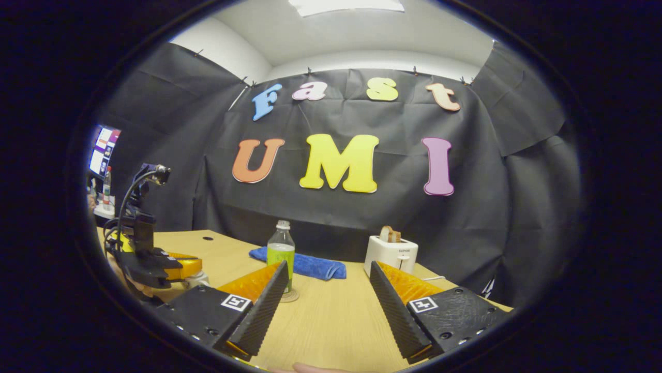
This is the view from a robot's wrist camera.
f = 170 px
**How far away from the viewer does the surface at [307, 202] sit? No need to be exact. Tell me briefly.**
It's roughly 75 centimetres from the lens.

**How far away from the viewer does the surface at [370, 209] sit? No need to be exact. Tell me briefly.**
It's roughly 69 centimetres from the lens.

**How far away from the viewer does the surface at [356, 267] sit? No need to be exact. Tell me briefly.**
It's roughly 61 centimetres from the lens.

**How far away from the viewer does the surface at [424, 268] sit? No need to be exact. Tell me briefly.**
It's roughly 55 centimetres from the lens.

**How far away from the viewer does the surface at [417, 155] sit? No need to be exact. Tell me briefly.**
It's roughly 67 centimetres from the lens.

